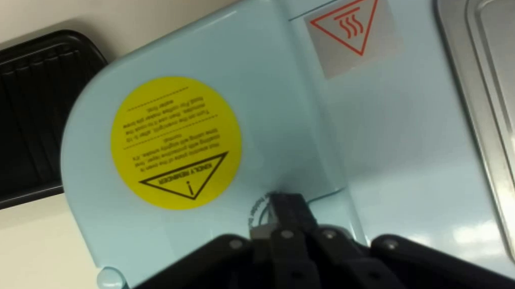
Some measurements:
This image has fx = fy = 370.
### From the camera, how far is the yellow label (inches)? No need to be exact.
About 7 in

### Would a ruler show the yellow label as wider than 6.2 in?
No

